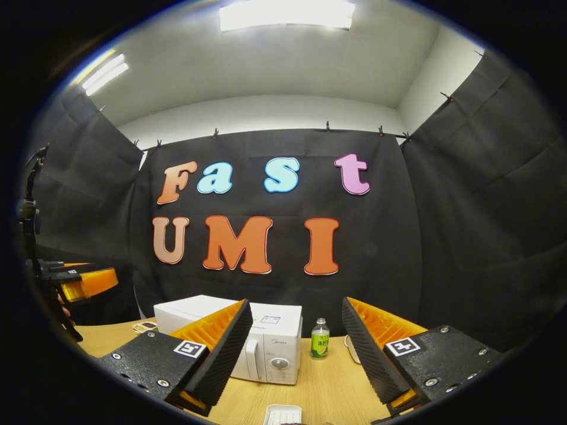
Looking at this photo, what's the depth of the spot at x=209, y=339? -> 8.2 cm.
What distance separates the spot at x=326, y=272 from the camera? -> 79.3 cm.
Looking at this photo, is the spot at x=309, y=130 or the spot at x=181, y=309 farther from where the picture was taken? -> The spot at x=309, y=130.
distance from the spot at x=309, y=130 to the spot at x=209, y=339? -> 122.1 cm.
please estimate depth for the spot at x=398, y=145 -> 98.6 cm.
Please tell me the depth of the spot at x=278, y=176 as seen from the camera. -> 97.1 cm.
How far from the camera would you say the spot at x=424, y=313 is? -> 60.5 cm.
